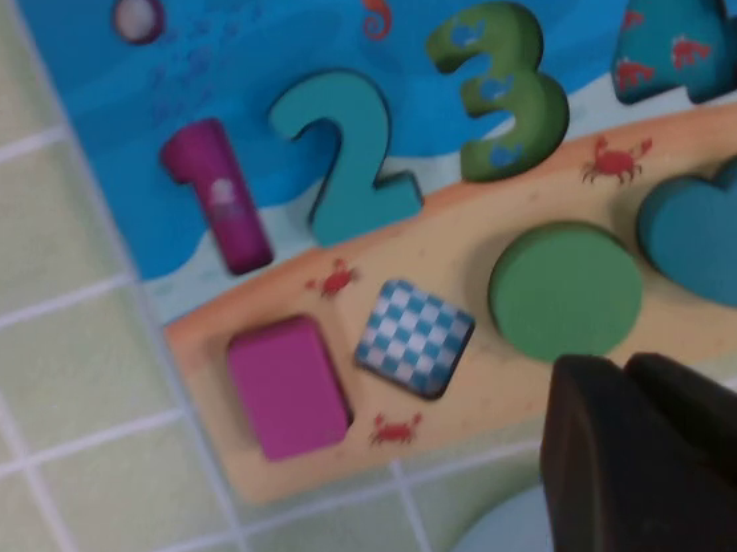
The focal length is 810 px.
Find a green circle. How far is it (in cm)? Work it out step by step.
Location: (563, 291)
Edges: (489, 300), (642, 280)
Size in the image = sqrt((642 - 489)**2 + (300 - 280)**2) = 154 px
Actual size ~ 3.5 cm
Depth = focal length * actual size / size in the image = 810 * 3.5 / 154 = 18.4 cm
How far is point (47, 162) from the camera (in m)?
0.205
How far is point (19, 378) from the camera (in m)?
0.220
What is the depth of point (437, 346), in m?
0.204
